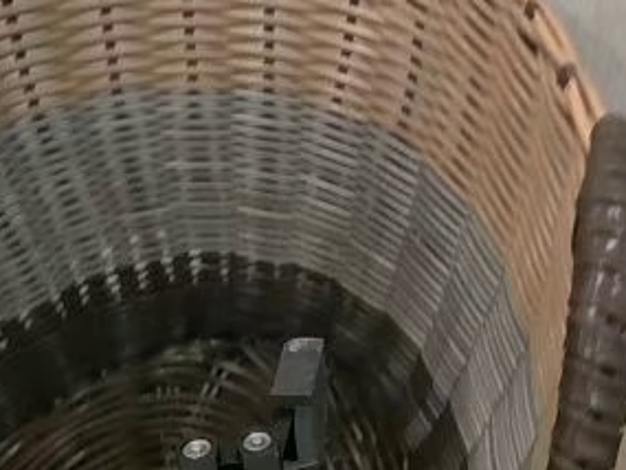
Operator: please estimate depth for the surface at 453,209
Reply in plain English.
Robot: The photo places the surface at 453,209 at a depth of 409 mm.
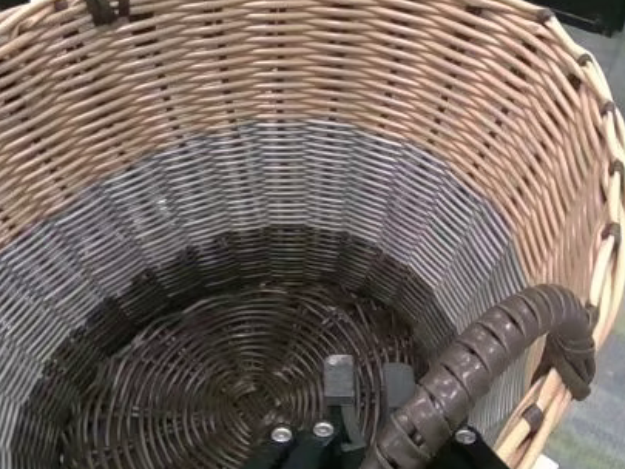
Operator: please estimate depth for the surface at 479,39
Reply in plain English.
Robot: The photo places the surface at 479,39 at a depth of 352 mm.
